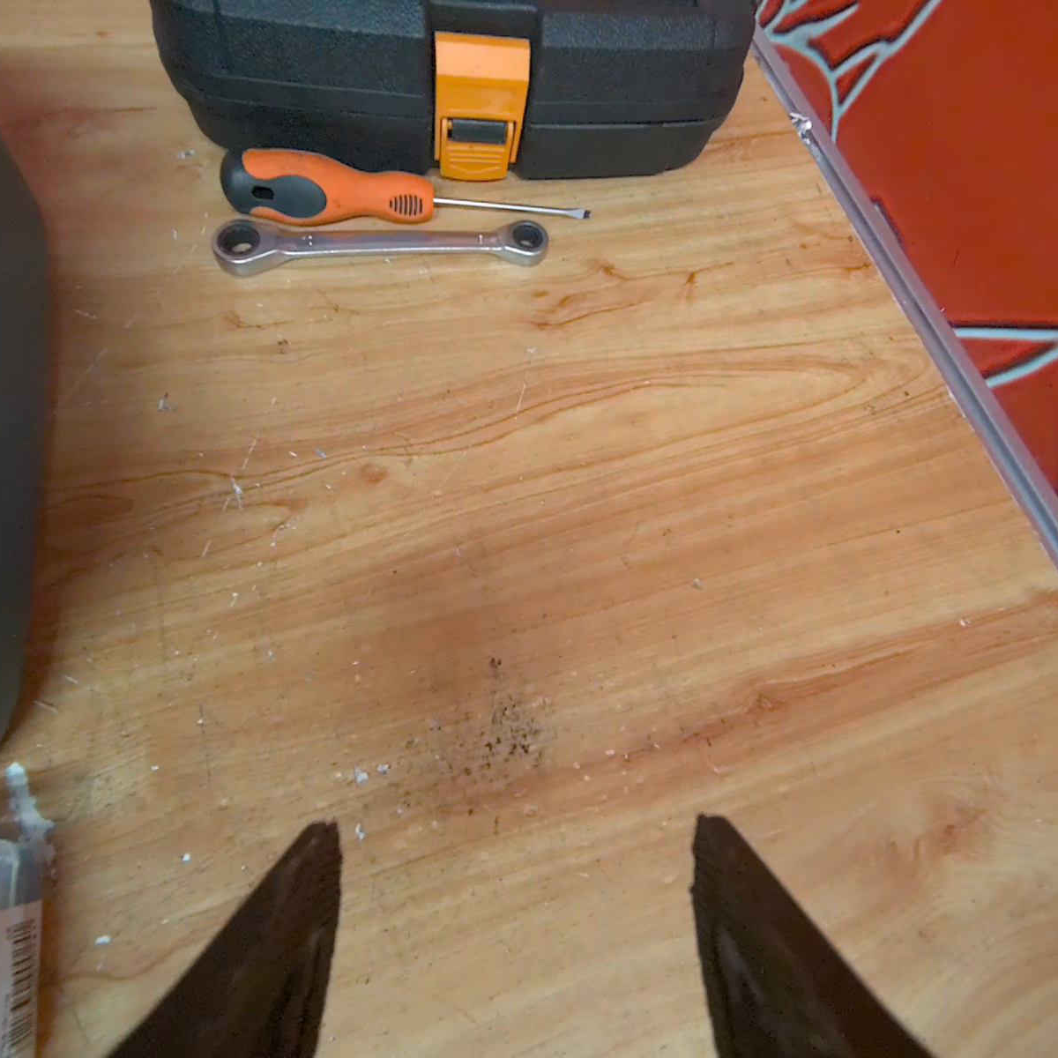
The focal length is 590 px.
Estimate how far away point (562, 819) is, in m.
0.187
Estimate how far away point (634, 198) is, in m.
0.291
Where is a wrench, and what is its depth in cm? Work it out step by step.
Location: (252, 248)
Edges: (212, 247), (547, 247)
Span in pixels = 547 − 212 = 335 px
Actual span ≈ 14.0 cm
Distance = focal length × actual span ÷ span in pixels = 590 × 14.0 ÷ 335 = 24.7 cm
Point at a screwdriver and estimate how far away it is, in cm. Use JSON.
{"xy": [300, 189], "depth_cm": 23.8}
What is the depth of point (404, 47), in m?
0.221
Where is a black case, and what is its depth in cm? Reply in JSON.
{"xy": [305, 75], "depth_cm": 22.5}
